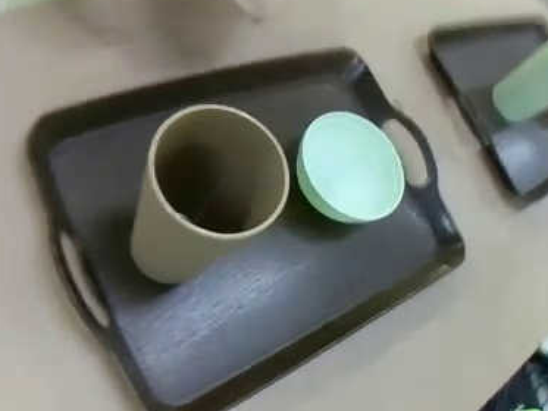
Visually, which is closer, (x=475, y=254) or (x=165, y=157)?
(x=165, y=157)

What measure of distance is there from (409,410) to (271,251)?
21.1 centimetres

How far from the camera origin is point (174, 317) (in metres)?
0.43

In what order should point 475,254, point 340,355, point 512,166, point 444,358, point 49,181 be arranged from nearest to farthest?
point 49,181
point 340,355
point 444,358
point 475,254
point 512,166

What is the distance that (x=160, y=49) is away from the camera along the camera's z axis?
530mm

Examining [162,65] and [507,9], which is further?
[507,9]

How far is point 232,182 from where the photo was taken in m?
0.39

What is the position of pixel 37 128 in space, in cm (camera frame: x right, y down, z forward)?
(-20.2, -6.7, 42.3)

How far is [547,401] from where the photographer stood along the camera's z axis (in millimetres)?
757

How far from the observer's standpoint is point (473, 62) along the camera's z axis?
0.75m

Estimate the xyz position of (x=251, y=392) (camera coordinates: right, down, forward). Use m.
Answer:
(-0.020, 0.149, 0.410)

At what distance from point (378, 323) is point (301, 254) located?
0.346 feet

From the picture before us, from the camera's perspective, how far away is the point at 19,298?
391 mm

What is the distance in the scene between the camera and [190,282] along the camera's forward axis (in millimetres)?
452

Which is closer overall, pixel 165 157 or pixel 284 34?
pixel 165 157

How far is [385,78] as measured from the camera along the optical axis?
65.3 centimetres

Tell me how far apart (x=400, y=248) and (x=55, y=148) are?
1.185ft

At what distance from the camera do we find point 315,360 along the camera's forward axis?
0.47 m

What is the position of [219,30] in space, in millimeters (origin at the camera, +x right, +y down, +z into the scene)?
(-63, -194, 571)

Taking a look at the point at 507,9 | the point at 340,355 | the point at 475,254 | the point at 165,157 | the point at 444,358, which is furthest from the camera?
the point at 507,9

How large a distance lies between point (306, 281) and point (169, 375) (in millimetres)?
157

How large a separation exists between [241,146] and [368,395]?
0.906 ft

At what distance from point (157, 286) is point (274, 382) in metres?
0.12
